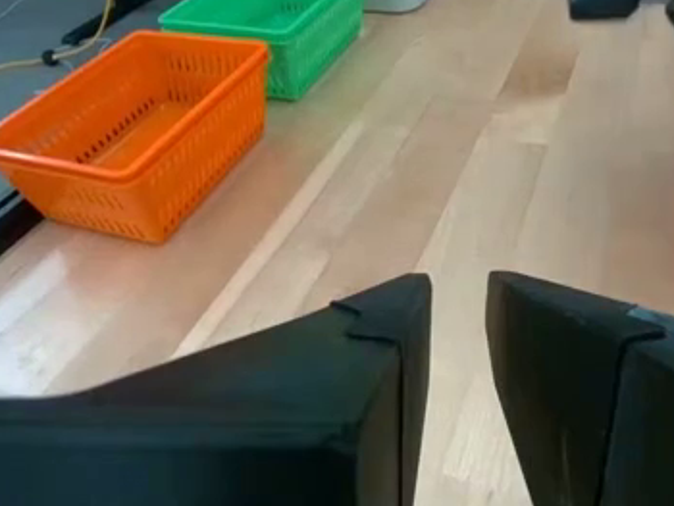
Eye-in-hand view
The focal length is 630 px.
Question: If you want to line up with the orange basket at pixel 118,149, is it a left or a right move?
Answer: left

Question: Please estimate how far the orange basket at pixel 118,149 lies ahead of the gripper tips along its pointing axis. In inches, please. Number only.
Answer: 13.2

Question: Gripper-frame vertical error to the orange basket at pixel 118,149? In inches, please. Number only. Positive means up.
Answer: -2.5

